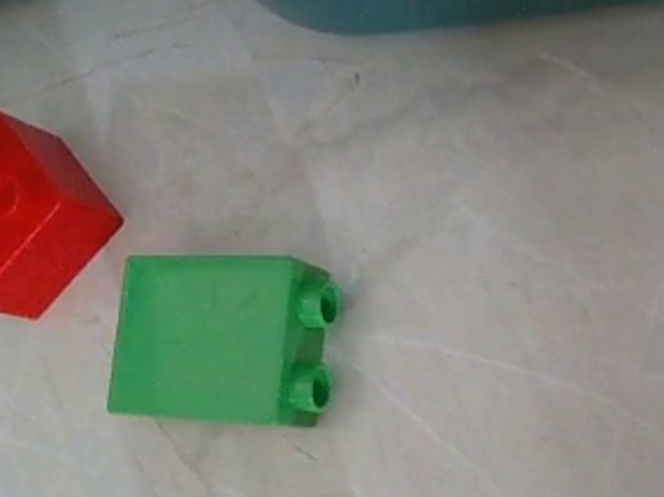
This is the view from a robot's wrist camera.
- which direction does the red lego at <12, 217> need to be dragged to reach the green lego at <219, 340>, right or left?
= right
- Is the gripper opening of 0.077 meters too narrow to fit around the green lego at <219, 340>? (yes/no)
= No.
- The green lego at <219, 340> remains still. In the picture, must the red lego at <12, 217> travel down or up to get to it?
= down
